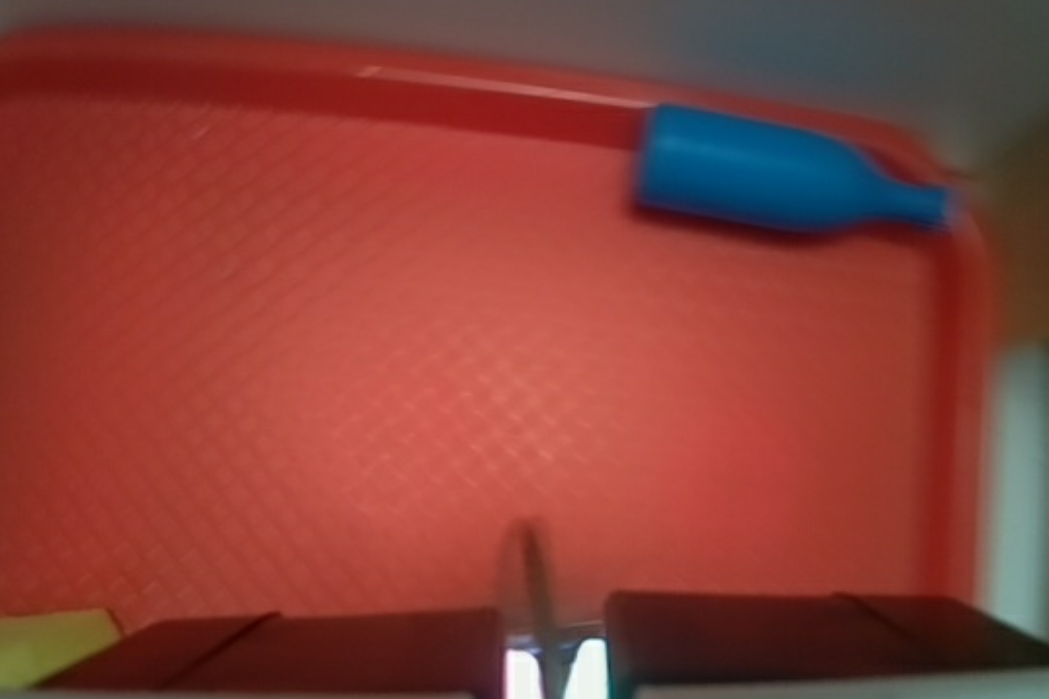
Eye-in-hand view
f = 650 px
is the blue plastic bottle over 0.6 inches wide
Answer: yes
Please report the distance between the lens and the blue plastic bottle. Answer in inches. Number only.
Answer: 8.1
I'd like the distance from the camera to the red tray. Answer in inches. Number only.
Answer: 8.5
